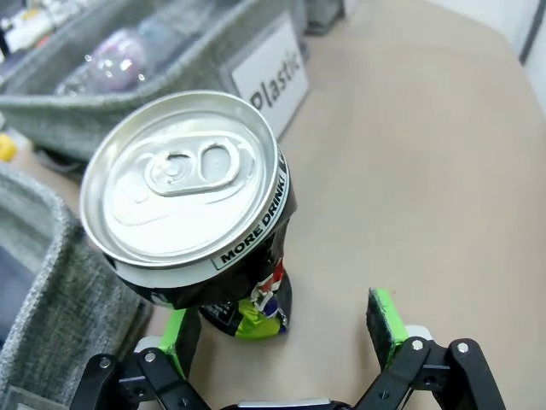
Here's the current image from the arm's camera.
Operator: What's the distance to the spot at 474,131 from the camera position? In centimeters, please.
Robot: Its depth is about 27.8 centimeters.
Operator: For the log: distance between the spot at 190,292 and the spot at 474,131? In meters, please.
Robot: Approximately 0.331 meters.
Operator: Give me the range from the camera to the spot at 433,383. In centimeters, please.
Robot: Looks like 8.5 centimeters.
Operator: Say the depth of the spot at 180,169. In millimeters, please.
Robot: The spot at 180,169 sits about 74 millimeters away.
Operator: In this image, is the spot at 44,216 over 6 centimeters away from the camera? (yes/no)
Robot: yes
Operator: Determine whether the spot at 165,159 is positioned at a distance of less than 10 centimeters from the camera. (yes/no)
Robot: yes
